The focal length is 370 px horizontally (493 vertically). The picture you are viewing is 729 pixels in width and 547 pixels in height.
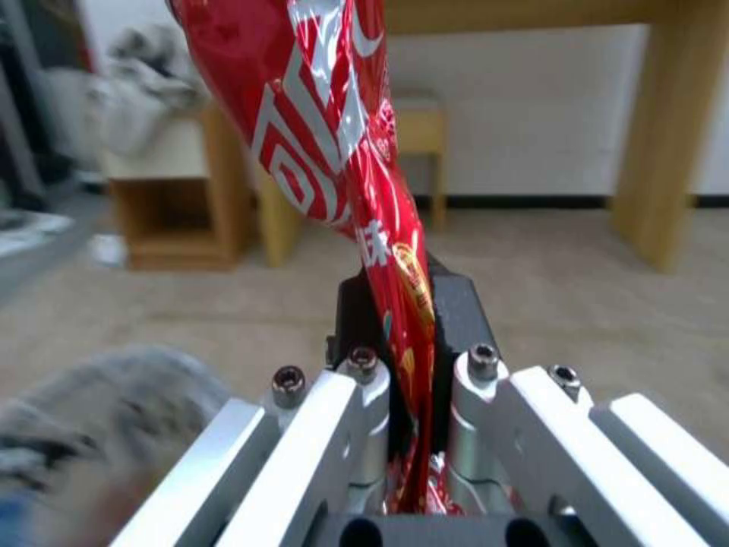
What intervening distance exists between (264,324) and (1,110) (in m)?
1.718

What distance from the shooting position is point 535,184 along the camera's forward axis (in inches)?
64.83

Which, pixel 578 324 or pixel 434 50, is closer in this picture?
pixel 578 324

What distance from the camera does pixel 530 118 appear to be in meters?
1.567

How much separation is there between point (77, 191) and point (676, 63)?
283.8 centimetres

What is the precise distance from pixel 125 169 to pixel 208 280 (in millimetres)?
392

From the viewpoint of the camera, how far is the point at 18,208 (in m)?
1.802

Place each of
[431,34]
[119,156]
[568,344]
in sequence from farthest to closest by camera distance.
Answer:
[431,34] → [119,156] → [568,344]

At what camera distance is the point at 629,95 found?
4.906 ft

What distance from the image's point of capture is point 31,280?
1380mm

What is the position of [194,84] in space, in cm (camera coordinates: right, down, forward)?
(-55.9, -45.7, 119.7)

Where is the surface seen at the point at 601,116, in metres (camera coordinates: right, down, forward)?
(0.984, -0.486, 1.534)

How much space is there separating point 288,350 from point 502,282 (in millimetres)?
737

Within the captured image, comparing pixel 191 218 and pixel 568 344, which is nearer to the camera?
pixel 568 344

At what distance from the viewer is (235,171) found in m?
1.504

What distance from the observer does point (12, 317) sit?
1.201 metres

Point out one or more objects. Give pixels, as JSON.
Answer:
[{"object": "red wrapper", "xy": [334, 152]}]

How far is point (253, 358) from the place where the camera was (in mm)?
1020
